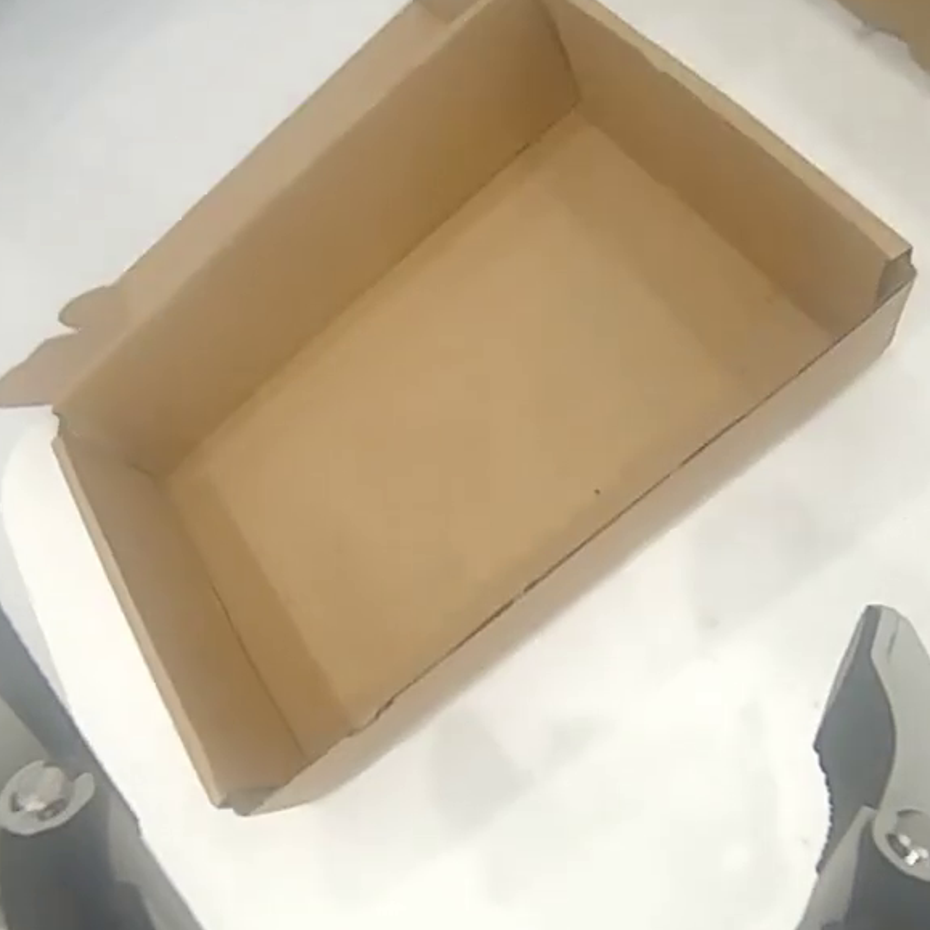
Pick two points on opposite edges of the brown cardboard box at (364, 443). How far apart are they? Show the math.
Real size ≈ 31.7 cm
Opposite edges: (153, 669), (704, 82)
Size in pixels = √((704 − 153)² + (669 − 82)²) = 805 px
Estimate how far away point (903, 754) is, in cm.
9.2
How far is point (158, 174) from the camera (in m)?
1.565
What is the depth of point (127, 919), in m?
0.075
